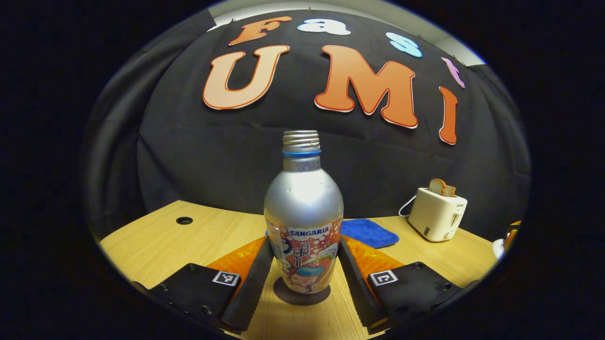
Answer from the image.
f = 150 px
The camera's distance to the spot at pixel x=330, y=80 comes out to 35.5 centimeters.
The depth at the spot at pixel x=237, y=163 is 41.3 centimeters.
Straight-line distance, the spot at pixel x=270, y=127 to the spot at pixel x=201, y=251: 39.0 centimeters.
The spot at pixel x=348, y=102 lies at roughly 36.6 centimeters from the camera.
